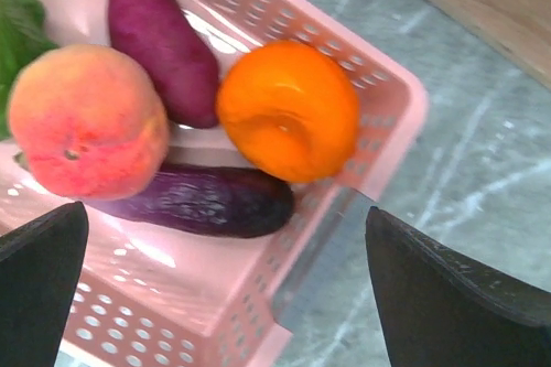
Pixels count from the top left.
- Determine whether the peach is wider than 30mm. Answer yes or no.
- yes
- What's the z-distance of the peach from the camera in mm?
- around 203mm
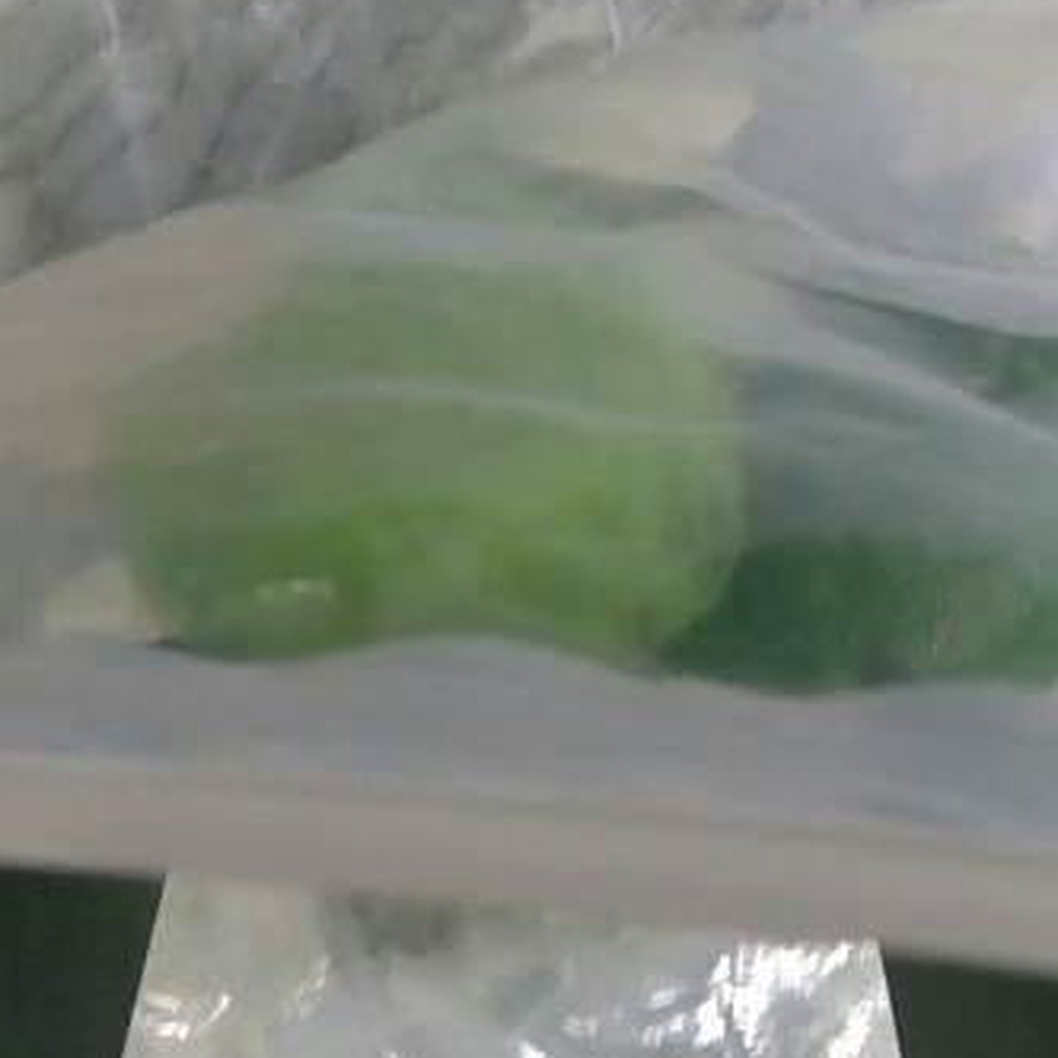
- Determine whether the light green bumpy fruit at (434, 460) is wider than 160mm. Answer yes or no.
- no
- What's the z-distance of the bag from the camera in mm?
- around 199mm
